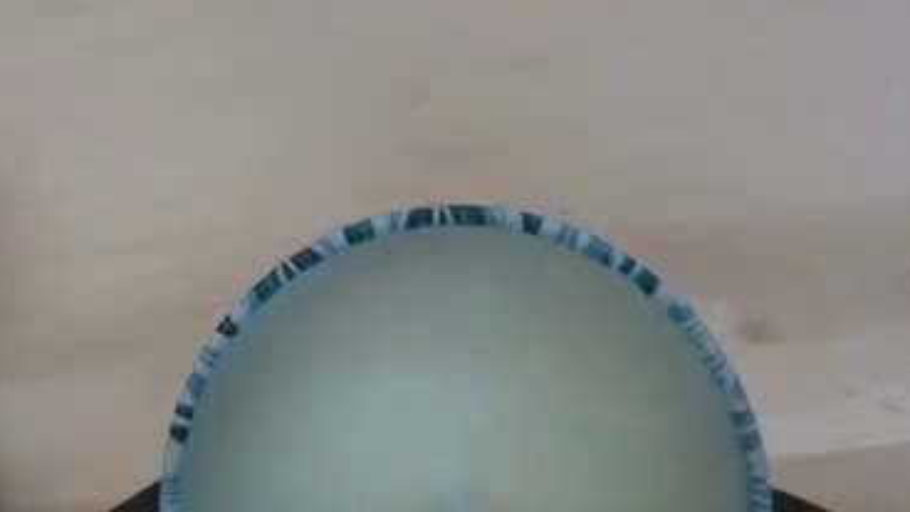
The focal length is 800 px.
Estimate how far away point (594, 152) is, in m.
0.14
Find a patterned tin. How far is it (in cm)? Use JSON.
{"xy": [463, 493], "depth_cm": 8.3}
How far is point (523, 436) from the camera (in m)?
0.08
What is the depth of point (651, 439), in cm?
8.1
